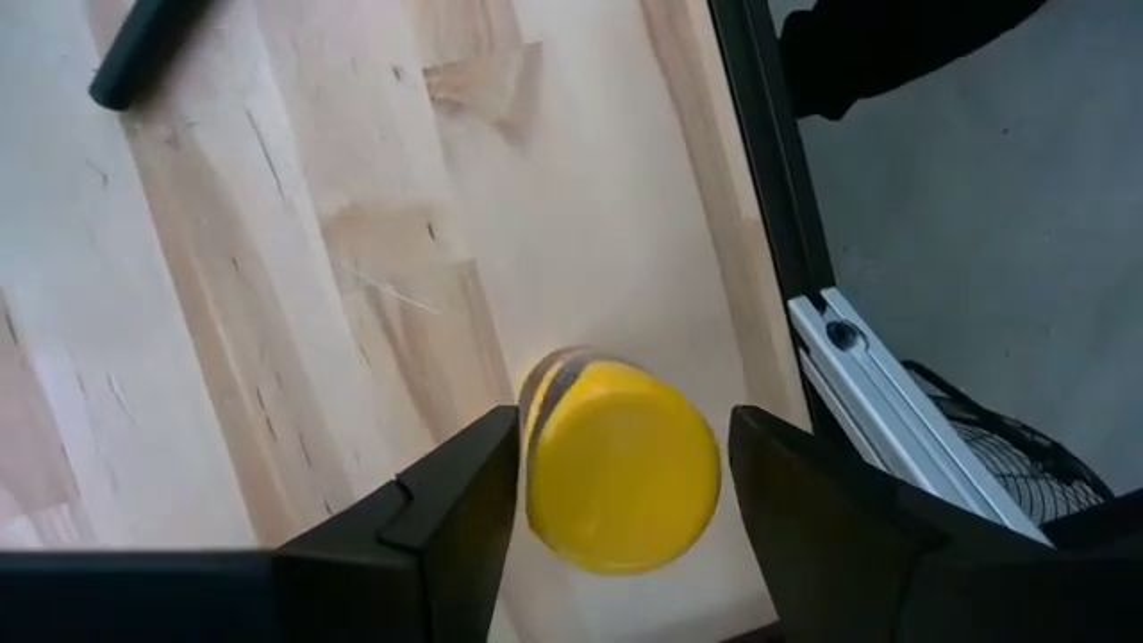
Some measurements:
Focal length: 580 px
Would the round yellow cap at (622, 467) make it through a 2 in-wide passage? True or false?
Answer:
true
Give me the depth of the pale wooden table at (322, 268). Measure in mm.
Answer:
~180 mm
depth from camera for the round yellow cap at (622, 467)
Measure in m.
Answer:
~0.092 m
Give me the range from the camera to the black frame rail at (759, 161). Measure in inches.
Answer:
~7.7 in
